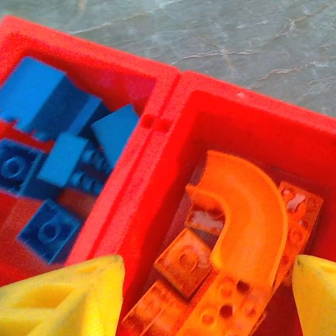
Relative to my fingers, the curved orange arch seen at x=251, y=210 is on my right.
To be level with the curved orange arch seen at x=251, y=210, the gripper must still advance 0.051 meters.
